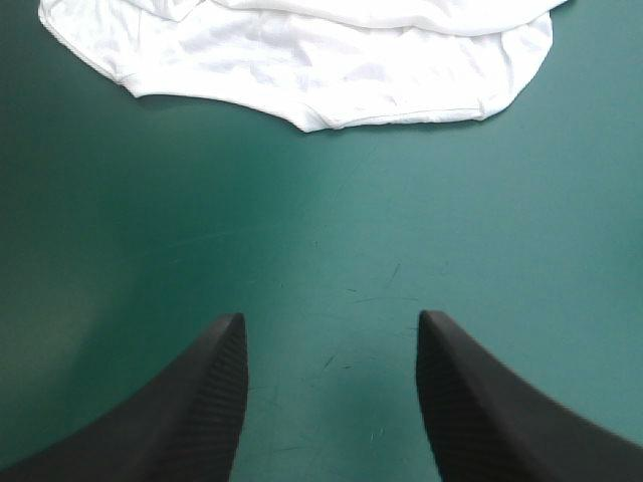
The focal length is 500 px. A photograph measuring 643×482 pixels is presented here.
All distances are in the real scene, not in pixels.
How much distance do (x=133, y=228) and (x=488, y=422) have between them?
0.372m

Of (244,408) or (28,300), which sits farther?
(28,300)

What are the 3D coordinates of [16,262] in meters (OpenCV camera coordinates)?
(-0.242, 0.036, 0.400)

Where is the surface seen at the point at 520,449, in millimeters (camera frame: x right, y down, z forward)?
(26, 30, 65)

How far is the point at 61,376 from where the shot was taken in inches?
14.56

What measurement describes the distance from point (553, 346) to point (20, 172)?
44.3 cm

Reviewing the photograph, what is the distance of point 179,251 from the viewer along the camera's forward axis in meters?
0.393

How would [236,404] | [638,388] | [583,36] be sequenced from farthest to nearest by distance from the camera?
[583,36] → [638,388] → [236,404]

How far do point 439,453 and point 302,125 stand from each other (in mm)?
337

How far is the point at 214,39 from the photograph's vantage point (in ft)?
1.478

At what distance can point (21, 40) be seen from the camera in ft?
1.531

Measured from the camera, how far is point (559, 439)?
0.068 m

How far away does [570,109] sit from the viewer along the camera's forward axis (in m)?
0.406

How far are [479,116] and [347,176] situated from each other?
0.118 metres

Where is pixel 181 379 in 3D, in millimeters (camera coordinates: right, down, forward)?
(-25, 29, 88)

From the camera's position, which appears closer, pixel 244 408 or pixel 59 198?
pixel 244 408

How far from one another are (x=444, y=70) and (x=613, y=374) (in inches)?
10.30

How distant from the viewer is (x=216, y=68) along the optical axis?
1.446ft

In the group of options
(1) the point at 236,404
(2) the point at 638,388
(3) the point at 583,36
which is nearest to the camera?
(1) the point at 236,404

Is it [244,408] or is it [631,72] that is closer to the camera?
[244,408]

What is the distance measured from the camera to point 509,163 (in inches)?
15.59

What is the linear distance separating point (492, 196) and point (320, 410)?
0.206m

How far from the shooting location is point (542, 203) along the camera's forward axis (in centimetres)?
38.4
